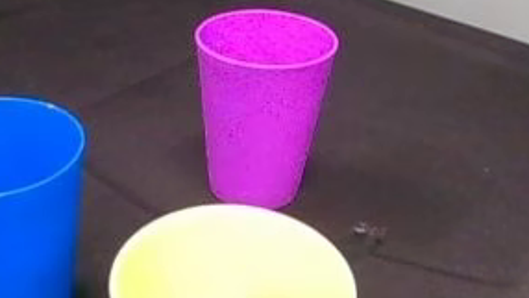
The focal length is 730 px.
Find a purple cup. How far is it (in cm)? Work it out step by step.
Location: (267, 154)
Endpoints: (204, 109), (319, 109)
Span in the image = 319 - 204 = 115 px
Real span ≈ 5.0 cm
Distance from the camera = focal length × real span / span in the image = 730 × 5.0 / 115 = 31.7 cm
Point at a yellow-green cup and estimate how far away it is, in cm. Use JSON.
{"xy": [233, 297], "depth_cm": 22.4}
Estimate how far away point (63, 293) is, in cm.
26.4
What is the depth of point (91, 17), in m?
0.547
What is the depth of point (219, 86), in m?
0.312
